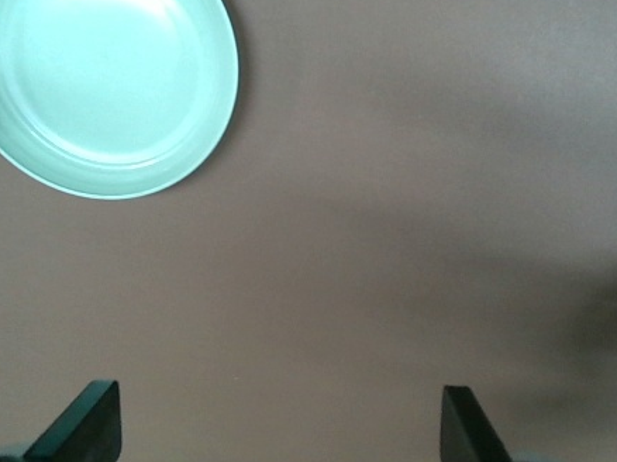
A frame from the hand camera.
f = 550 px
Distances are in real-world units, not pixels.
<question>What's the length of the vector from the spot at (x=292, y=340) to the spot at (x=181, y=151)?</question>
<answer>0.197 m</answer>
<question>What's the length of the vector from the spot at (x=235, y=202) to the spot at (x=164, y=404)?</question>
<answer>0.217 m</answer>
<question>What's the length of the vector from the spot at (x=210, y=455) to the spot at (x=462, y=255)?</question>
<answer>0.314 m</answer>
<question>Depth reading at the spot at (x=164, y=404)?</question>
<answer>0.520 m</answer>
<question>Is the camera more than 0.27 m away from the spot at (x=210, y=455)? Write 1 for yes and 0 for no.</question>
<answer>1</answer>
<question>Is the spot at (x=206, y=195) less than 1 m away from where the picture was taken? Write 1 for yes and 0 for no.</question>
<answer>1</answer>
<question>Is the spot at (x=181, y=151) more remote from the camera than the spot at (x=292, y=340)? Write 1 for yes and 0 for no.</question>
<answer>0</answer>
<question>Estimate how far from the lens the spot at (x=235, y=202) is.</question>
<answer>0.442 m</answer>
